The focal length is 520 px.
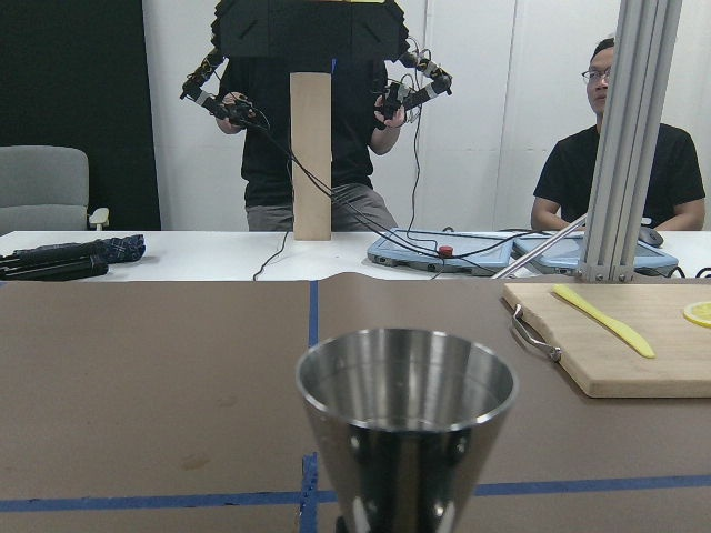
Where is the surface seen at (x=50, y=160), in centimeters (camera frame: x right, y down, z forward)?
(-128.4, -45.8, 216.5)

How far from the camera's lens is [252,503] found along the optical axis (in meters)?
0.313

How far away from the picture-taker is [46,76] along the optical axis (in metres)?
2.133

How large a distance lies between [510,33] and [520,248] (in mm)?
1679

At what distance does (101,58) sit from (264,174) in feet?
3.617

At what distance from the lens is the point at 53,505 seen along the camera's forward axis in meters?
0.309

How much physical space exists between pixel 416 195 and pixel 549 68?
87.4 cm

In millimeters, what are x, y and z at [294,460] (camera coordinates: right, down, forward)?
(-42, 130, 353)

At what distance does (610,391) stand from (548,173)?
63.64 inches

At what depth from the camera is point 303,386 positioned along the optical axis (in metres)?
0.136

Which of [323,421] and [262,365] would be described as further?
[262,365]

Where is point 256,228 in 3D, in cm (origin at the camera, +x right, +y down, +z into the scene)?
(-31.0, -12.8, 160.4)

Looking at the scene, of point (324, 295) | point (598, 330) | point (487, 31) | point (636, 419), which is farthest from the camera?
point (487, 31)

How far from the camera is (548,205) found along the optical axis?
187.5 centimetres

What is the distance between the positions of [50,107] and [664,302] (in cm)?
238.7

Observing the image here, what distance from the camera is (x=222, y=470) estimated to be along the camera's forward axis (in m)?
0.342

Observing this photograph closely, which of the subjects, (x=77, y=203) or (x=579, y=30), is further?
(x=579, y=30)

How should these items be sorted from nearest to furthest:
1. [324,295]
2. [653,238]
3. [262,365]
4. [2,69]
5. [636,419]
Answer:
[636,419] < [262,365] < [324,295] < [653,238] < [2,69]

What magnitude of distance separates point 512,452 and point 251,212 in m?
1.370

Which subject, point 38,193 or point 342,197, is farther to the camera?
point 38,193

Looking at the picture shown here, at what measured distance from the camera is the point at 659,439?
380 mm

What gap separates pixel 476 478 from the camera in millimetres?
127

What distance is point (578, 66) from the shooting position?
8.159 feet
